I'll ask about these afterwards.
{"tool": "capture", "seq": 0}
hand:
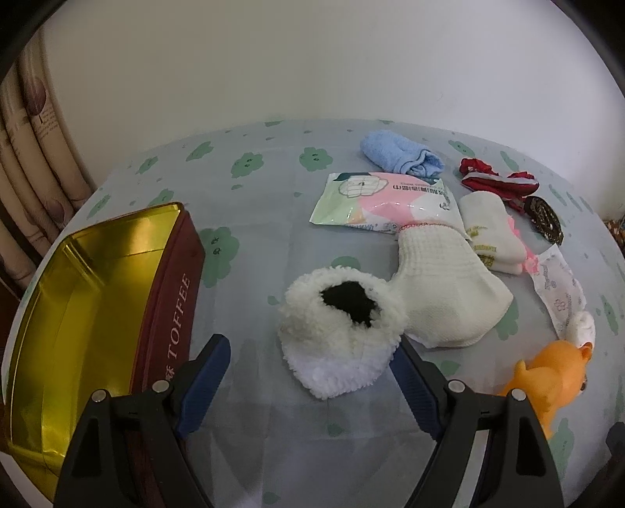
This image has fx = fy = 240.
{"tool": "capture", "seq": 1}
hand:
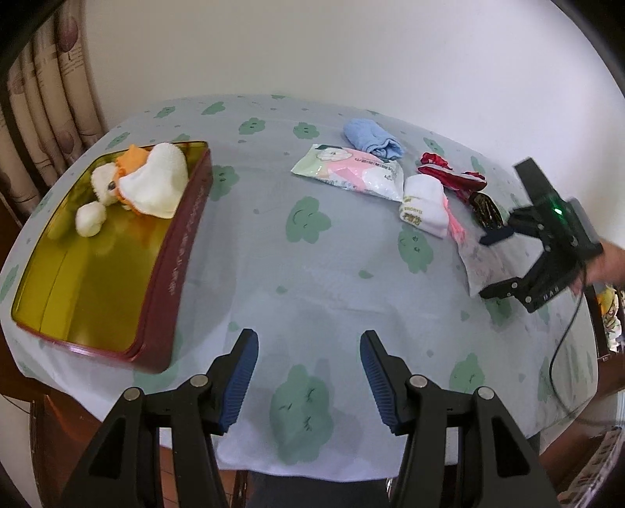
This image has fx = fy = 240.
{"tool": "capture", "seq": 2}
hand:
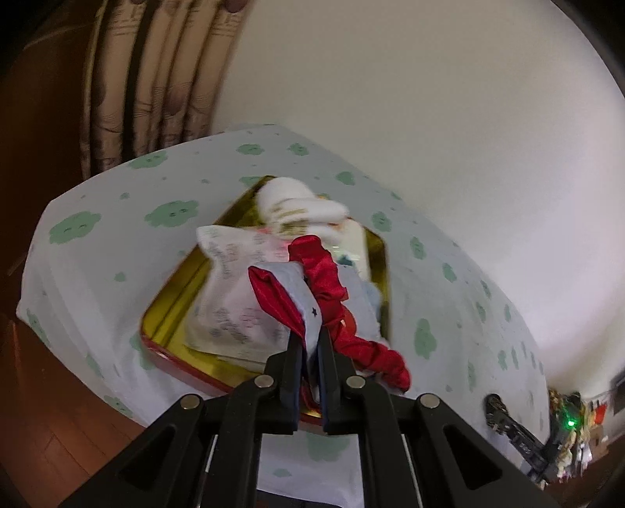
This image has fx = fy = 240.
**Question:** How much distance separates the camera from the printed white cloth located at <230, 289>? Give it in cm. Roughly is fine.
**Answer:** about 16 cm

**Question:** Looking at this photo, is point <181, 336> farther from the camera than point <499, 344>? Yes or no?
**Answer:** no

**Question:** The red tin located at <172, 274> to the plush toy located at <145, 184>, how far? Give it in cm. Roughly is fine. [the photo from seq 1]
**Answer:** about 10 cm

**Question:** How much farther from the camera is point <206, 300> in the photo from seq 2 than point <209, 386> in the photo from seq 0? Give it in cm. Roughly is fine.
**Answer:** 8 cm

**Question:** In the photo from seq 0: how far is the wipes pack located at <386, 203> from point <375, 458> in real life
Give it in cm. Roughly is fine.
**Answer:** about 18 cm

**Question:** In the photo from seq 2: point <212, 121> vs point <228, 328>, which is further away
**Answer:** point <212, 121>

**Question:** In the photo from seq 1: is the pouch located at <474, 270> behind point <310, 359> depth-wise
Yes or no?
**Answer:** yes

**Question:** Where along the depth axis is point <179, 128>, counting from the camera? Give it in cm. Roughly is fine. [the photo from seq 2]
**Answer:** about 56 cm

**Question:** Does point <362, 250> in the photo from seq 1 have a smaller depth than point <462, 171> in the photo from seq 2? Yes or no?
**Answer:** yes

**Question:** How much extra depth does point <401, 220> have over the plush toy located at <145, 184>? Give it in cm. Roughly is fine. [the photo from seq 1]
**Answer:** about 9 cm

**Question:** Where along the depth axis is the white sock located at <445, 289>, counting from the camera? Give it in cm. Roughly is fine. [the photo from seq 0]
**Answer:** about 13 cm

